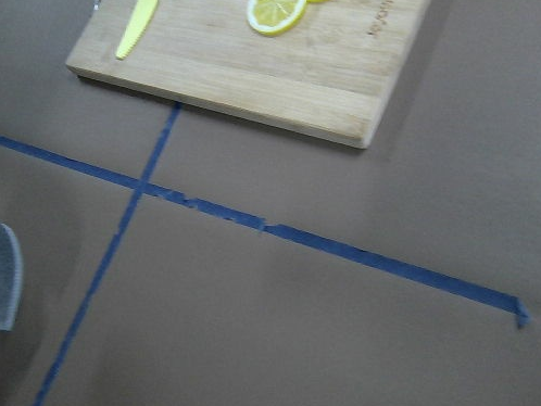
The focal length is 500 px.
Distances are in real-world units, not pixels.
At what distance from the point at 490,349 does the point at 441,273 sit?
5.4cm

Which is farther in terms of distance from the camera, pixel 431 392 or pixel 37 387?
pixel 37 387

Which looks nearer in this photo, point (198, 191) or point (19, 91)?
point (198, 191)

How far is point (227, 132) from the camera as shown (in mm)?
430

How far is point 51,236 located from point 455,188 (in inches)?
13.76

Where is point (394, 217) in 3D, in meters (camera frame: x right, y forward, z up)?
(0.087, 0.352, -0.010)

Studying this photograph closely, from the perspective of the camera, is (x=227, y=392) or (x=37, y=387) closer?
(x=227, y=392)

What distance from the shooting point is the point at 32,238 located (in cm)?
46.7

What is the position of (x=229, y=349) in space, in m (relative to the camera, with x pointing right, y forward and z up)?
(-0.029, 0.360, -0.106)

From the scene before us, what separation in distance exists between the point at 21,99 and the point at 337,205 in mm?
384

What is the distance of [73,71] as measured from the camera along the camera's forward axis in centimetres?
51.7

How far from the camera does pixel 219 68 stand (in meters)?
0.44

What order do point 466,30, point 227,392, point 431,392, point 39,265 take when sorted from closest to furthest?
point 431,392 → point 227,392 → point 466,30 → point 39,265

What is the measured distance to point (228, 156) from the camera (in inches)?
16.58

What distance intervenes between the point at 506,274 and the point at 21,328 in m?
0.39

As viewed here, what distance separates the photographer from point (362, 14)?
1.333 feet

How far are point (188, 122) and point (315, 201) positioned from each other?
14.8 cm

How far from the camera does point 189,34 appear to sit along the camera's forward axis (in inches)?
18.42

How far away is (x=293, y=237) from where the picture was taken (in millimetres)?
374

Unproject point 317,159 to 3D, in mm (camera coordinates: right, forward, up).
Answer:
(37, 391, 34)

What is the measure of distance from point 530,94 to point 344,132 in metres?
0.13

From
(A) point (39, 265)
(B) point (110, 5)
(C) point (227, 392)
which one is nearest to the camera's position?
(C) point (227, 392)

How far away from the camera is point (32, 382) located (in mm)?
409
